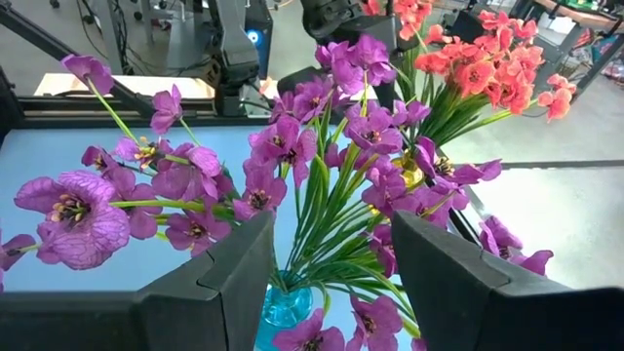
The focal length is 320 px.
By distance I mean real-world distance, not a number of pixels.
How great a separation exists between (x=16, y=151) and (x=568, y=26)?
3645 millimetres

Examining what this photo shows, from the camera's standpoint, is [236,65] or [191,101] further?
[191,101]

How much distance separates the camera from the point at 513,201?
1994 millimetres

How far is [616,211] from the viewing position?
6.976 ft

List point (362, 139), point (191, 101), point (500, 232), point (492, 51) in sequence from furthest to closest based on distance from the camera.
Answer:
point (191, 101) > point (492, 51) > point (362, 139) > point (500, 232)

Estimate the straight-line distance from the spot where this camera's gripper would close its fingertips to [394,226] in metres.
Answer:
0.018

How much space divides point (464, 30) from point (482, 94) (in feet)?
11.642

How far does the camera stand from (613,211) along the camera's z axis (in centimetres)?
211.9

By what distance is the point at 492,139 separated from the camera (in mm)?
2462

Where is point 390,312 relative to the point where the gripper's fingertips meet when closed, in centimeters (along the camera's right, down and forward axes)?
(2.9, 5.1, 4.9)

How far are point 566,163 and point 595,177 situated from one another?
20.6 cm

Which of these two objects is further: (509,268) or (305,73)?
(305,73)

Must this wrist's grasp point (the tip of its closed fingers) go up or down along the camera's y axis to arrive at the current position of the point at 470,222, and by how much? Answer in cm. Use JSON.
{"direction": "down", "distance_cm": 7.2}

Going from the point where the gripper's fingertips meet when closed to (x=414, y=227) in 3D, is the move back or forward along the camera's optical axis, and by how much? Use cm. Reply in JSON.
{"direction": "back", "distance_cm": 2.0}

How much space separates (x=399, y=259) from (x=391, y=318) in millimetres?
74

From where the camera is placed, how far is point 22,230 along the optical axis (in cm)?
41.1

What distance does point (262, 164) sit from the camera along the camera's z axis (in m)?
0.166

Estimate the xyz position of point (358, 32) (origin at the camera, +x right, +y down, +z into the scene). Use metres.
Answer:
(0.048, -0.139, 0.314)

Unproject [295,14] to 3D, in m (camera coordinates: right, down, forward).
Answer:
(-0.167, -1.825, 3.649)

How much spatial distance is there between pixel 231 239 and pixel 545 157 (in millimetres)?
2973

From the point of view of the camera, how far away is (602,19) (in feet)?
8.169

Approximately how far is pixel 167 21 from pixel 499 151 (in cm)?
267.9

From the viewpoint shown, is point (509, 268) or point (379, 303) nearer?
point (509, 268)

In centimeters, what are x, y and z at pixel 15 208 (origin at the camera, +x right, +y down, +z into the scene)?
(-40.5, 4.9, 43.1)

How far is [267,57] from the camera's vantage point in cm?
224.6

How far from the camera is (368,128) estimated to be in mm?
185

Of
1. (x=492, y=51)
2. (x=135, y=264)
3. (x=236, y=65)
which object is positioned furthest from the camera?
(x=236, y=65)
